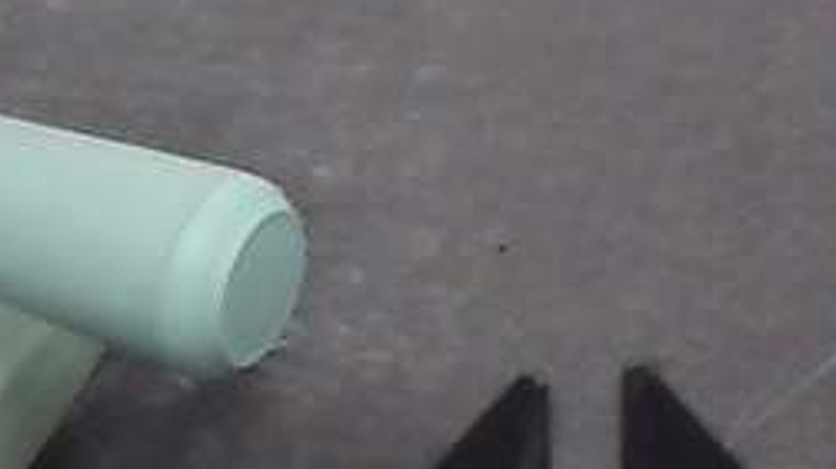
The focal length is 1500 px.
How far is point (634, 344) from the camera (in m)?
0.415
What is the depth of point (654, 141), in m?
0.533
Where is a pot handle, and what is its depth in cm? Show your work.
Location: (164, 254)
Endpoints: (7, 301), (64, 130)
Size in the image = sqrt((64 - 7)^2 + (301 - 130)^2) = 180 px
Real size ≈ 2.8 cm
Depth = focal length * real size / size in the image = 1500 * 2.8 / 180 = 23.3 cm
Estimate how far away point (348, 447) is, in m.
0.365
